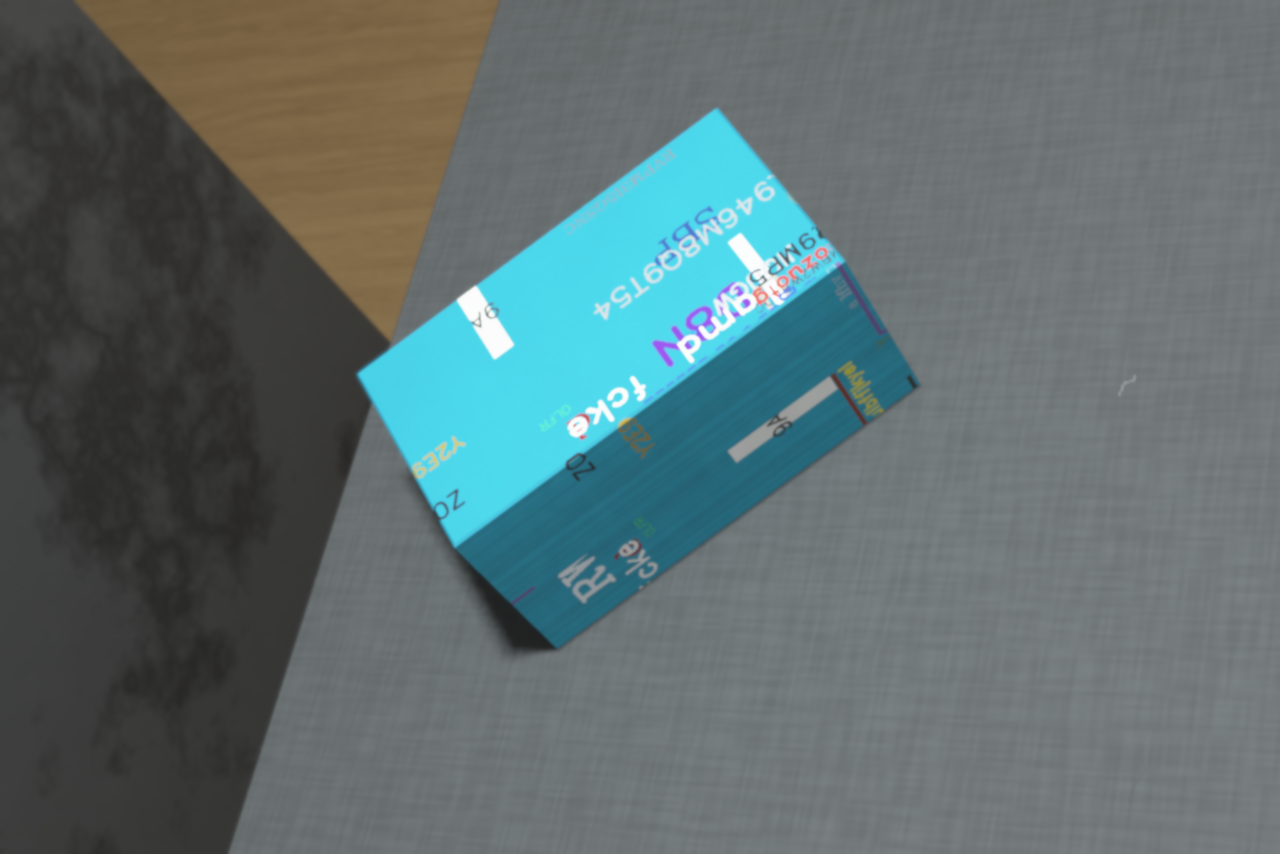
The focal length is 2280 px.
Q1. dist the point at (463,339) to the box at (636,380)?
A1. 64mm

Q2. What is the distance between the camera and the box at (636,380)?
A2. 634mm

Q3. For this image, is the point at (816,207) less than 1000mm away from the camera? (yes/no)
A3. Yes

Q4. Quick one: depth of the point at (393,455)?
A4. 751mm

Q5. Depth to the point at (698,531), please.
A5. 674mm

